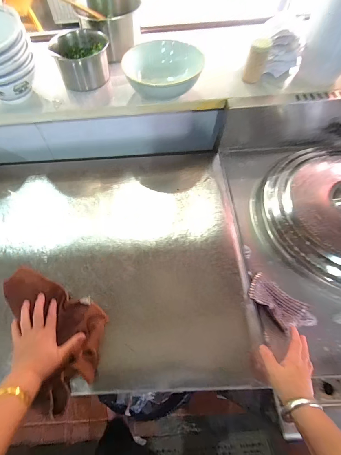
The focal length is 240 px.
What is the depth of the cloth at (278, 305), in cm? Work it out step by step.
Edge pixels: (257, 272), (312, 326)
Real size ≈ 16.5 cm
Apparent size = √((312 - 257)² + (326 - 272)²) = 77 px
Distance = focal length × real size / apparent size = 240 × 16.5 / 77 = 51.4 cm
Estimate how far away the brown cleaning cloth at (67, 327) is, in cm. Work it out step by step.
Edge pixels: (21, 267), (59, 415)
Real size ≈ 31.8 cm
Apparent size = √((59 - 21)² + (415 - 267)²) = 153 px
Distance = focal length × real size / apparent size = 240 × 31.8 / 153 = 49.9 cm
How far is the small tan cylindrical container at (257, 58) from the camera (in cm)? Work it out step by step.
Edge pixels: (263, 37), (250, 84)
Real size ≈ 12.3 cm
Apparent size = √((263 - 250)² + (84 - 37)²) = 49 px
Distance = focal length × real size / apparent size = 240 × 12.3 / 49 = 60.2 cm
